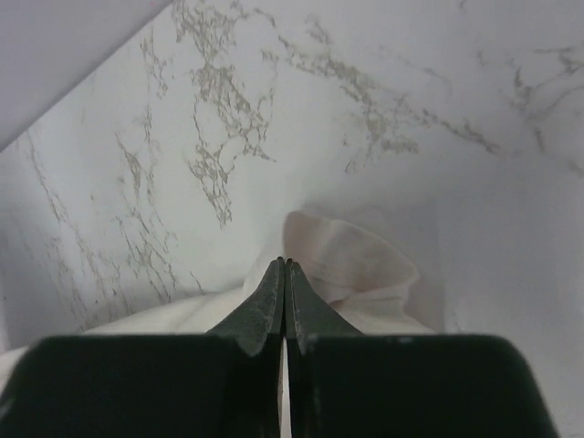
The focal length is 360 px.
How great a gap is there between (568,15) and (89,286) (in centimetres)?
36.8

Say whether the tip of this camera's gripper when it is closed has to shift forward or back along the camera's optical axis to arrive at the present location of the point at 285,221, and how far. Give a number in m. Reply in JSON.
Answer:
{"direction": "forward", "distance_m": 0.034}

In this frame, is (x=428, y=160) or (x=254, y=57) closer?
(x=428, y=160)

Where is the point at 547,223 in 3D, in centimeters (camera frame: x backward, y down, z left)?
(-12.2, 0.1, -8.9)

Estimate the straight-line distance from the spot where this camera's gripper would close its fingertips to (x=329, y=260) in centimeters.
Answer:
2.7

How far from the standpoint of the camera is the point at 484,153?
0.130 meters

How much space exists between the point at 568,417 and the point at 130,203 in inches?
10.81

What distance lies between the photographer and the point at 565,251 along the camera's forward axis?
0.120 m

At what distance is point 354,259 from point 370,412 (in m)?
0.134

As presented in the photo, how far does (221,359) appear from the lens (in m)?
0.033

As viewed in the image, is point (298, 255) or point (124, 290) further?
point (124, 290)

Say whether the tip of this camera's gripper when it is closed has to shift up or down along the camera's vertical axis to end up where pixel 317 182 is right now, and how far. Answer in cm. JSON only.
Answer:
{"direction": "up", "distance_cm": 3.9}

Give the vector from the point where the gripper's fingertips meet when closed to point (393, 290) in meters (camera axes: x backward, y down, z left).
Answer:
(-0.005, 0.010, -0.047)

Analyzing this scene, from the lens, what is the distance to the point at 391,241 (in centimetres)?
15.5

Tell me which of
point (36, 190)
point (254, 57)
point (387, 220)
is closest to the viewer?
point (387, 220)

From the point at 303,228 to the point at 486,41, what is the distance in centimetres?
10.5

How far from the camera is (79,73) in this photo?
277 mm

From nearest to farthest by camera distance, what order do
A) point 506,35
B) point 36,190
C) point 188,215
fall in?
1. point 506,35
2. point 188,215
3. point 36,190

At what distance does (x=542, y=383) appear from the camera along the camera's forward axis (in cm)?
12.9

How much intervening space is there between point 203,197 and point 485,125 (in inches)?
6.14

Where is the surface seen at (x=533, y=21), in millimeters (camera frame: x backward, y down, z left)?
(-117, -66, -80)

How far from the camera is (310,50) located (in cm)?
16.5

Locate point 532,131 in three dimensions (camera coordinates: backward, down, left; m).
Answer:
(-0.121, -0.030, -0.083)

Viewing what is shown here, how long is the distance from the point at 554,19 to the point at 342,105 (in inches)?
3.06

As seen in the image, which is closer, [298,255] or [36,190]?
[298,255]

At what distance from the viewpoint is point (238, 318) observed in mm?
88

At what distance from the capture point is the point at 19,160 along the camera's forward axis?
0.382m
